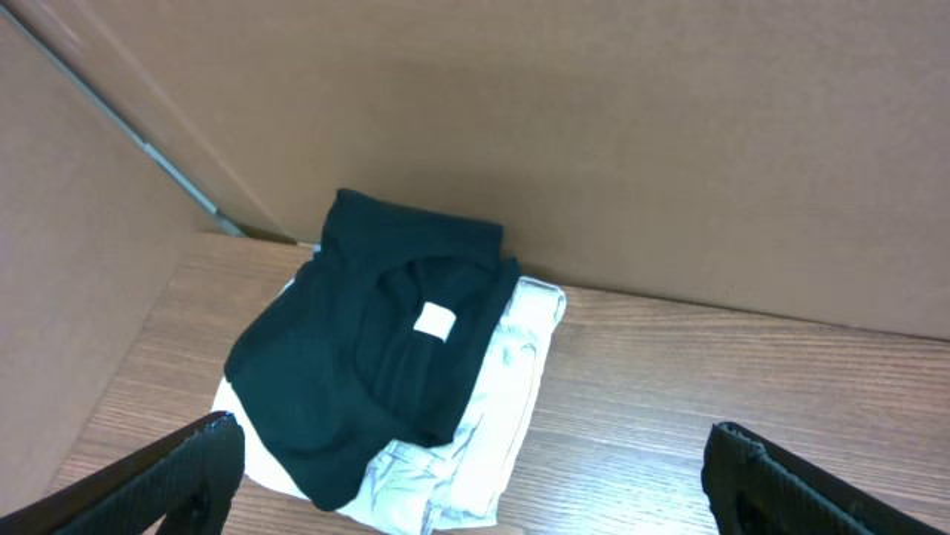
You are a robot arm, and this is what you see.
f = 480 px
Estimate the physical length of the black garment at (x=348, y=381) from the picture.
26.1cm.
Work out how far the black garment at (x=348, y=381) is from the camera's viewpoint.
37.4cm.
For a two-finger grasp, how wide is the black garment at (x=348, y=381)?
18.1cm.
